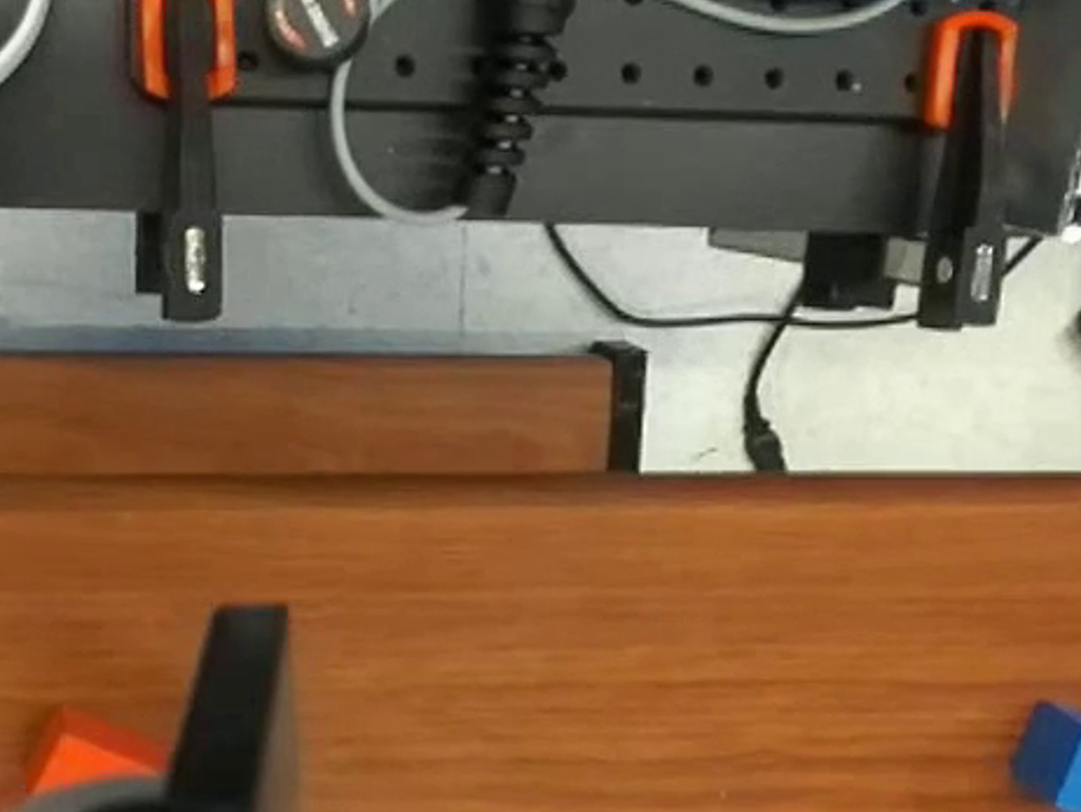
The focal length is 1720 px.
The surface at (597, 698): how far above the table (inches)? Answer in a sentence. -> Its height is 0.0 in.
